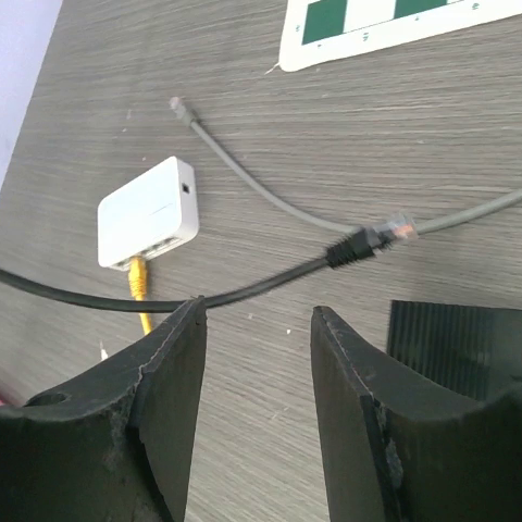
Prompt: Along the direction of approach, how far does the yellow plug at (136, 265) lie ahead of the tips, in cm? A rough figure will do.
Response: 17 centimeters

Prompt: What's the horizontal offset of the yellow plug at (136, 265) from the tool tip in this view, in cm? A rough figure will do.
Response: Left 11 centimeters

